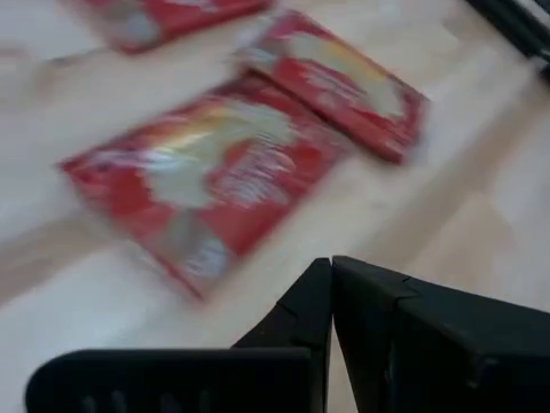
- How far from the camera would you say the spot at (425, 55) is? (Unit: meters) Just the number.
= 0.442
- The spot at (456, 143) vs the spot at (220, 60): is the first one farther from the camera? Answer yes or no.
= yes
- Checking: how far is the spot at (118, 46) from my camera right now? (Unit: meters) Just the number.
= 0.285
